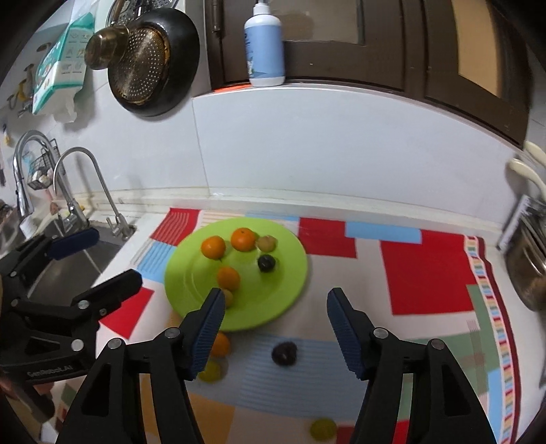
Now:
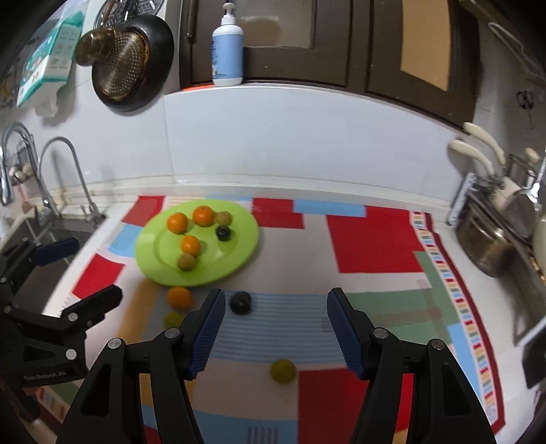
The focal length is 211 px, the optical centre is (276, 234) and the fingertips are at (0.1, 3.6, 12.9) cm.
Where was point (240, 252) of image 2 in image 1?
[285, 289]
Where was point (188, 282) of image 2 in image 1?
[225, 326]
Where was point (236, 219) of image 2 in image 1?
[281, 244]
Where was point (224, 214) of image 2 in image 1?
[267, 239]
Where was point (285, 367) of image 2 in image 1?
[326, 429]
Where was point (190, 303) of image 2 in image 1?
[227, 350]
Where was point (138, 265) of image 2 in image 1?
[167, 295]
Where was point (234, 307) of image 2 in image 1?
[276, 357]
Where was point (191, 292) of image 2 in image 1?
[229, 338]
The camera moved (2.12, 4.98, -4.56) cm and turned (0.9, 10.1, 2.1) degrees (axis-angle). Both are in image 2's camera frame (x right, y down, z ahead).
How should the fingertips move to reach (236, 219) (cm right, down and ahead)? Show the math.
In image 1: (281, 244)
Lens distortion: small
Corrected for the turn = (281, 244) rotated by (-0.9, -10.1, -2.1) degrees = (244, 248)
Shift in y = 248 - 219 = 29 px
Pixels from centre = 248 - 234 = 14 px
Depth = (focal length * move down - pixels from centre * move ahead) / shift = (211 * 4.98 - 14 * (-4.56)) / 29 = (1050.78 - (-63.84)) / 29 = 1114.62 / 29 = 38.4 cm
Right of the camera ~ -7.2 cm
Down from the camera ~ -2.9 cm
Offset = (right, down, depth) - fingertips = (-7.2, -2.9, 38.4) - (0.1, 3.6, 12.9) = (-7.3, -6.5, 25.5) cm
Between the fingers? no
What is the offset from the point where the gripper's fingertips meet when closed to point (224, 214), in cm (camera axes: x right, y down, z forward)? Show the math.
In image 1: (267, 239)
Lens distortion: small
Corrected for the turn = (267, 239) rotated by (-0.9, -10.1, -2.1) degrees = (229, 244)
Shift in y = 244 - 214 = 30 px
Pixels from centre = 244 - 234 = 10 px
Depth = (focal length * move down - pixels from centre * move ahead) / shift = (211 * 4.98 - 10 * (-4.56)) / 30 = (1050.78 - (-45.6)) / 30 = 1096.38 / 30 = 36.5 cm
Right of the camera ~ -9.2 cm
Down from the camera ~ -3.6 cm
Offset = (right, down, depth) - fingertips = (-9.2, -3.6, 36.5) - (0.1, 3.6, 12.9) = (-9.3, -7.2, 23.6) cm
Between the fingers? no
